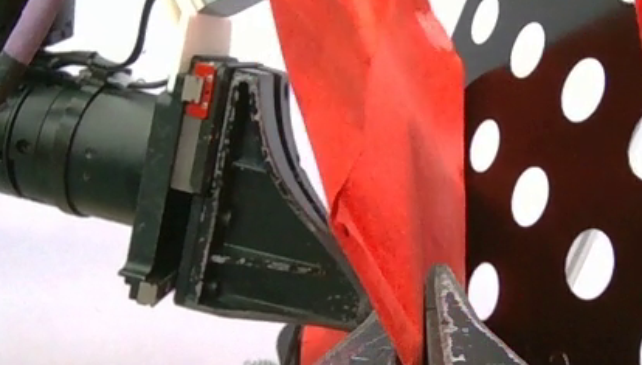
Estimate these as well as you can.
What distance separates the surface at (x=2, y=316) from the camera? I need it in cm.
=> approximately 75.6 cm
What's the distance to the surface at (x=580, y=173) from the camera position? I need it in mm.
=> approximately 208 mm
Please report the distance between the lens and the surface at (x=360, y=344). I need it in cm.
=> approximately 9.9 cm
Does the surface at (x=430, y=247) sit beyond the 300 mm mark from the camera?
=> no
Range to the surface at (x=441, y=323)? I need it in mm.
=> approximately 106 mm
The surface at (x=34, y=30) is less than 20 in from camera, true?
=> yes
